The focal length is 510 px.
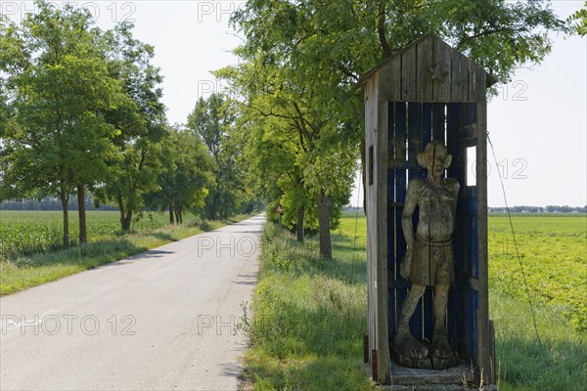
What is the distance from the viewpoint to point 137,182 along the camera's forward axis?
32.8 m

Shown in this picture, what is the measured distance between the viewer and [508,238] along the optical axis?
4669 centimetres

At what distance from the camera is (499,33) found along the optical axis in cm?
985

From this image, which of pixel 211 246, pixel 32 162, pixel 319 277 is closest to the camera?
pixel 319 277

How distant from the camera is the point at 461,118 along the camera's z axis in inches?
245

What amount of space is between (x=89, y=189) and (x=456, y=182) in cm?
2423

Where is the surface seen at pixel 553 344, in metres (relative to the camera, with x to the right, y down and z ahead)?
(3.74, 2.15, 7.38)

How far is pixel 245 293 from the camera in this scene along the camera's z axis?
12.4 m

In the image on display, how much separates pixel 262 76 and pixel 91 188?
1495 cm

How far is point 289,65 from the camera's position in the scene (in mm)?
10195

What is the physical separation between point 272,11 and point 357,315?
6286 millimetres

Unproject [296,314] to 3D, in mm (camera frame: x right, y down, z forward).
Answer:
(56, 1934, 8344)

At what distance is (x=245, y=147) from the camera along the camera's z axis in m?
21.1

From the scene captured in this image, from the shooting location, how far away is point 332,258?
19.4m

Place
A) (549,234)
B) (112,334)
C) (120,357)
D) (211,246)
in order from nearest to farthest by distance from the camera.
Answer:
(120,357) → (112,334) → (211,246) → (549,234)

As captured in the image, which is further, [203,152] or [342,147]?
[203,152]

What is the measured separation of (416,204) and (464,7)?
167 inches

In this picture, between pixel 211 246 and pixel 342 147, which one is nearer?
pixel 342 147

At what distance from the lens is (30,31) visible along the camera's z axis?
925 inches

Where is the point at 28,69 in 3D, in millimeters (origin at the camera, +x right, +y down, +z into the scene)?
(-11240, -5340, 21781)

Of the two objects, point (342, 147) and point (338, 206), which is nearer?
point (342, 147)

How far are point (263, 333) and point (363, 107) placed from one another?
4.55m

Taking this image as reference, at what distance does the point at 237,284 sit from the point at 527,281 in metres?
9.84
